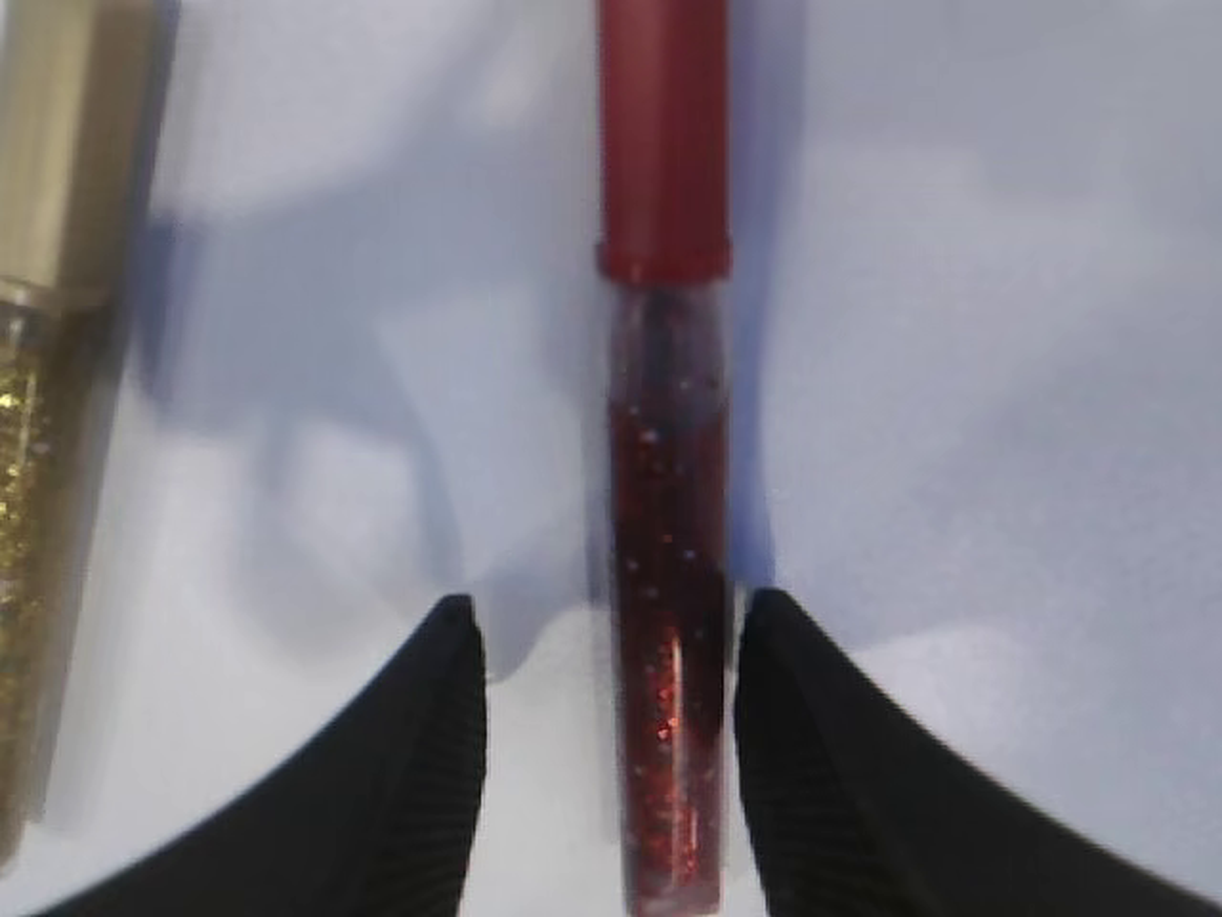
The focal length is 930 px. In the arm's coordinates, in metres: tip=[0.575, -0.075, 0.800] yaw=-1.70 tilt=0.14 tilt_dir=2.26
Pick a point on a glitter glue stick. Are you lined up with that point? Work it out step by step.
Glitter glue stick: pixel (79, 56)
Spot straight below the gripper: (606, 620)
Error right in the picture ≈ -0.050 m
Error up in the picture ≈ 0.067 m
Picture right, in the arm's axes = (cos(yaw), sin(yaw)) = (cos(-1.70), sin(-1.70)) = (-0.129, -0.992)
Picture up, in the arm's axes = (-sin(yaw), cos(yaw)) = (0.992, -0.129)
Move = error right × picture right + error up × picture up = -0.050 × (-0.129, -0.992) + 0.067 × (0.992, -0.129) = (0.073, 0.041) m
Target = tip + move = (0.575, -0.075) + (0.073, 0.041) = (0.648, -0.034) m
Length of the move = √(0.073² + 0.041²) = 0.084 m
Lined up (within 0.02 m)? 0.084 ≥ 0.02, so no
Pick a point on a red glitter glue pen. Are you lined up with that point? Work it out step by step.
Red glitter glue pen: pixel (663, 48)
Spot straight below the gripper: (606, 620)
Error right in the picture ≈ 0.005 m
Error up in the picture ≈ 0.069 m
Picture right, in the arm's axes = (cos(yaw), sin(yaw)) = (cos(-1.70), sin(-1.70)) = (-0.129, -0.992)
Picture up, in the arm's axes = (-sin(yaw), cos(yaw)) = (0.992, -0.129)
Move = error right × picture right + error up × picture up = 0.005 × (-0.129, -0.992) + 0.069 × (0.992, -0.129) = (0.068, -0.014) m
Target = tip + move = (0.575, -0.075) + (0.068, -0.014) = (0.643, -0.089) m
Length of the move = √(0.068² + (-0.014)²) = 0.069 m
Lined up (within 0.02 m)? 0.069 ≥ 0.02, so no
